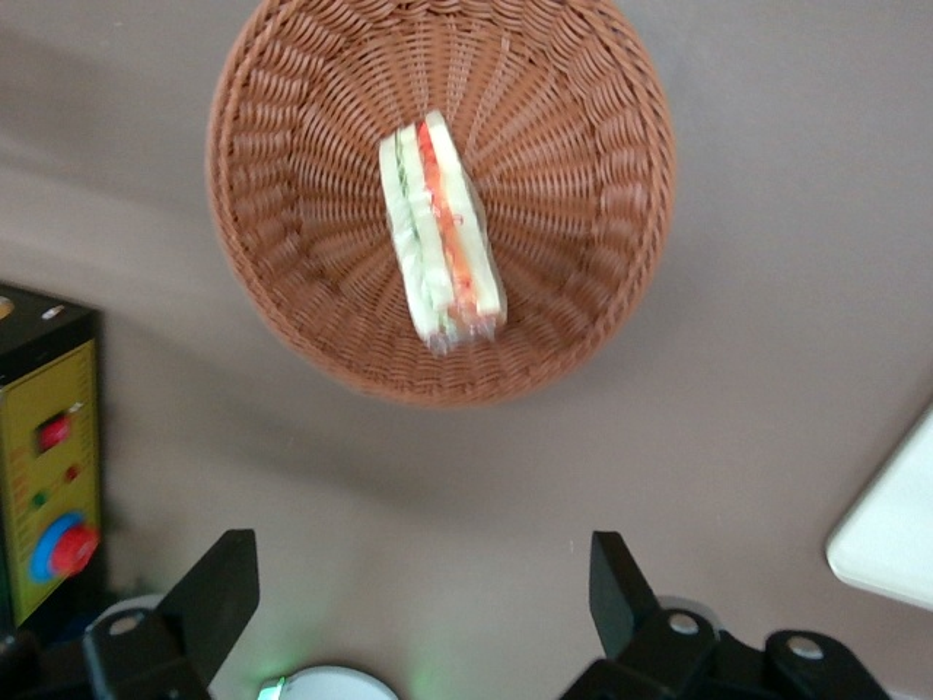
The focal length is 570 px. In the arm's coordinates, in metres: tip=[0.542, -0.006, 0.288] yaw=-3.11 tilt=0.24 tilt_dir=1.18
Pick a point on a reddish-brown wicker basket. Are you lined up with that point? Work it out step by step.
Reddish-brown wicker basket: pixel (290, 218)
Where the gripper would land: (475, 341)
Offset right in the image: about -0.143 m
Offset up in the image: about 0.052 m
Image right, in the arm's axes = (cos(yaw), sin(yaw)) = (cos(-3.11), sin(-3.11)) = (-1.000, -0.032)
Image up, in the arm's axes = (-sin(yaw), cos(yaw)) = (0.032, -1.000)
Move = offset right * image right + offset up * image up = -0.143 * (-1.000, -0.032) + 0.052 * (0.032, -1.000) = (0.145, -0.047) m
Goal = tip + move = (0.542, -0.006) + (0.145, -0.047) = (0.687, -0.053) m
Distance to move = sqrt(0.145^2 + (-0.047)^2) = 0.152 m
Lined up (within 0.02 m)? 0.152 >= 0.02, so no
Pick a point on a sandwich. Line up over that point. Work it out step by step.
Sandwich: pixel (439, 232)
Where the gripper would land: (475, 341)
Offset right in the image: about -0.022 m
Offset up in the image: about 0.056 m
Image right, in the arm's axes = (cos(yaw), sin(yaw)) = (cos(-3.11), sin(-3.11)) = (-1.000, -0.032)
Image up, in the arm's axes = (-sin(yaw), cos(yaw)) = (0.032, -1.000)
Move = offset right * image right + offset up * image up = -0.022 * (-1.000, -0.032) + 0.056 * (0.032, -1.000) = (0.024, -0.055) m
Goal = tip + move = (0.542, -0.006) + (0.024, -0.055) = (0.566, -0.061) m
Distance to move = sqrt(0.024^2 + (-0.055)^2) = 0.060 m
Lined up before moving (within 0.02 m)? 0.060 >= 0.02, so no
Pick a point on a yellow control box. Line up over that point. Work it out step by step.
Yellow control box: pixel (51, 452)
Where the gripper would land: (475, 341)
Offset right in the image: about -0.344 m
Offset up in the image: about -0.124 m
Image right, in the arm's axes = (cos(yaw), sin(yaw)) = (cos(-3.11), sin(-3.11)) = (-1.000, -0.032)
Image up, in the arm's axes = (-sin(yaw), cos(yaw)) = (0.032, -1.000)
Move = offset right * image right + offset up * image up = -0.344 * (-1.000, -0.032) + (-0.124) * (0.032, -1.000) = (0.340, 0.135) m
Goal = tip + move = (0.542, -0.006) + (0.340, 0.135) = (0.882, 0.129) m
Distance to move = sqrt(0.340^2 + 0.135^2) = 0.366 m
Lined up before moving (within 0.02 m)? 0.366 >= 0.02, so no
